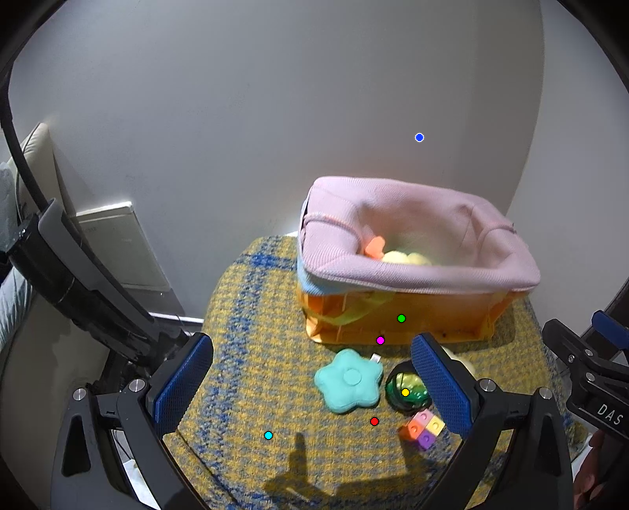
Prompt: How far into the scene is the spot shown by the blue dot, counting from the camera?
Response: Looks like 35.7 cm.

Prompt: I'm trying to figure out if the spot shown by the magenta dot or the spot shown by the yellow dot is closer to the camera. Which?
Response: The spot shown by the yellow dot is closer to the camera.

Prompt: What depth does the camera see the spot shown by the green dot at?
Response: Looks like 27.7 cm.

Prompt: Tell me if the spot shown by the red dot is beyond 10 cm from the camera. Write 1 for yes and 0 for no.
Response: 1

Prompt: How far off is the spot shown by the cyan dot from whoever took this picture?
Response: Somewhere near 21.7 cm.

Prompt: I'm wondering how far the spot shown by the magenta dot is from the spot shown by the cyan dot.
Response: My estimate is 18.4 cm.

